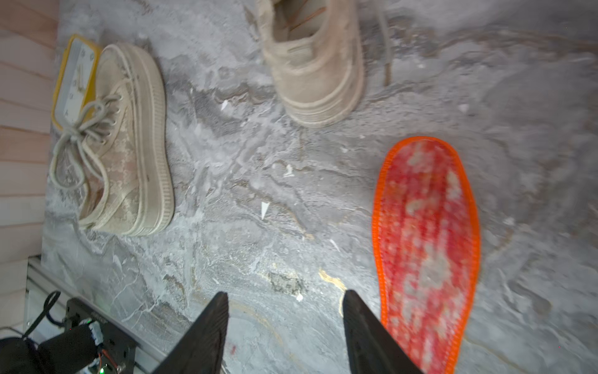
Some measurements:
Input: Longest visible extent of the shoe at column 113, row 147? (Unit: cm) Leave out the unit.
Output: 22.7
Input: At what distance from the camera does the red-orange insole appear? (Unit: cm) Leave out the unit.
Output: 16.9
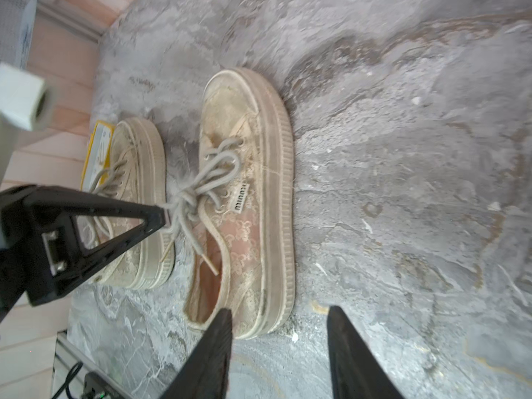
Input: At what distance from the camera does the beige sneaker at column 241, row 238 appear? (Unit: cm) Leave out the unit.
Output: 20.0
